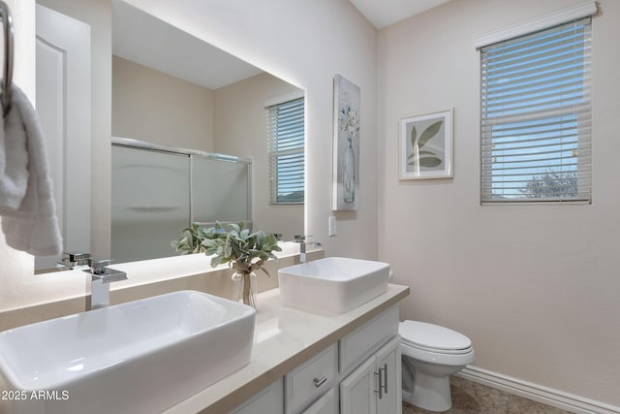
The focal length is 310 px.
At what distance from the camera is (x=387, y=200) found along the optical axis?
2410 millimetres

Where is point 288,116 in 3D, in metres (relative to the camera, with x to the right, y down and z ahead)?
(-0.12, -0.48, 1.63)

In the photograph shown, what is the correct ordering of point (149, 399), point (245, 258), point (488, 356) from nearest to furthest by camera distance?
point (149, 399), point (245, 258), point (488, 356)

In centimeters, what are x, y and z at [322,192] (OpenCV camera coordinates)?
(7, -9, 184)

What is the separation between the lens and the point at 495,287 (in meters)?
1.99

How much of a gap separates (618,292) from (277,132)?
2009 mm

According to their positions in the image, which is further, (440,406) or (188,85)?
(440,406)

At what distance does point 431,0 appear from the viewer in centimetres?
212

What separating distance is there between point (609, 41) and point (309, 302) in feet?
6.93

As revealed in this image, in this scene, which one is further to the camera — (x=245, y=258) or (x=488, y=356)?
(x=488, y=356)

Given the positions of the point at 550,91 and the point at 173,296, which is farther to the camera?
the point at 550,91

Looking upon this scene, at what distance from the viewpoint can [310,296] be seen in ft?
3.91

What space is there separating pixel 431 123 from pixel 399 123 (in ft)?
0.79

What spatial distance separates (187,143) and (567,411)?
249 cm

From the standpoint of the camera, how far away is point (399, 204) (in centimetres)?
235

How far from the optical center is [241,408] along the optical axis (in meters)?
0.71

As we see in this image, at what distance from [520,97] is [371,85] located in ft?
3.26

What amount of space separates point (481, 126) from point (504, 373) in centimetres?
161

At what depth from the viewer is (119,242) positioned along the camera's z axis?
3.29 ft

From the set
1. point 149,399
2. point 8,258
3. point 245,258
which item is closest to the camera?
point 149,399

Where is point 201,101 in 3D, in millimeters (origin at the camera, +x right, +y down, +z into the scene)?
(-444, -434, 1254)

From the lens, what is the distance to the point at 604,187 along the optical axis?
167 cm

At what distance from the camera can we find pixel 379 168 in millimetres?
2453
